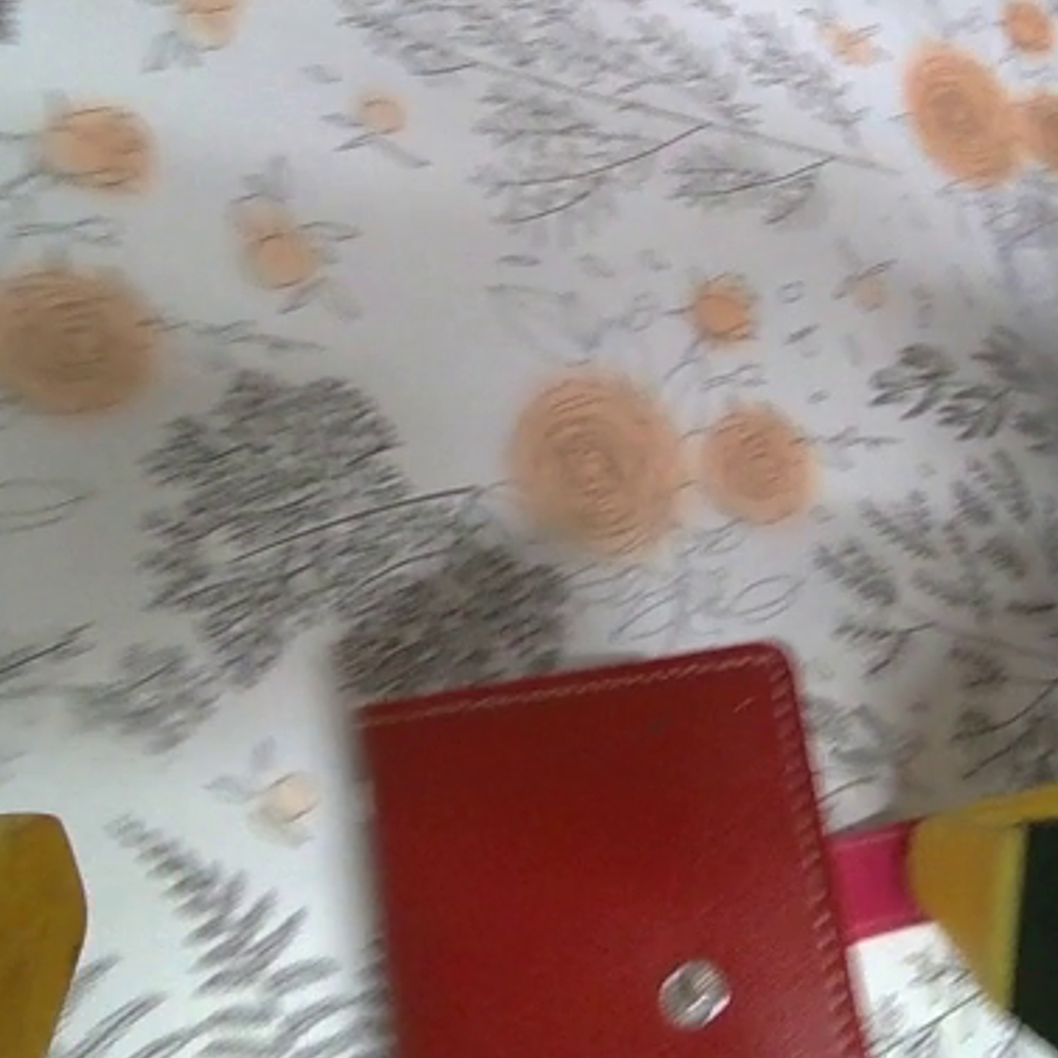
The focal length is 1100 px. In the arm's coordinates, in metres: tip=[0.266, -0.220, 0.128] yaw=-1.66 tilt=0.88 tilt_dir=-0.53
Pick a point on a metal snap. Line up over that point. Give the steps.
Metal snap: pixel (694, 994)
Going straight down, the gripper lands at: (316, 838)
Error right in the picture ≈ 0.053 m
Error up in the picture ≈ -0.023 m
Picture right, in the arm's axes = (cos(yaw), sin(yaw)) = (cos(-1.66), sin(-1.66)) = (-0.089, -0.996)
Picture up, in the arm's axes = (-sin(yaw), cos(yaw)) = (0.996, -0.089)
Move = error right * picture right + error up * picture up = 0.053 * (-0.089, -0.996) + (-0.023) * (0.996, -0.089) = (-0.028, -0.051) m
Goal = tip + move = (0.266, -0.220) + (-0.028, -0.051) = (0.238, -0.271) m
Length of the move = sqrt((-0.028)^2 + (-0.051)^2) = 0.058 m
Lined up to begin with (within 0.02 m)? 0.058 >= 0.02, so no
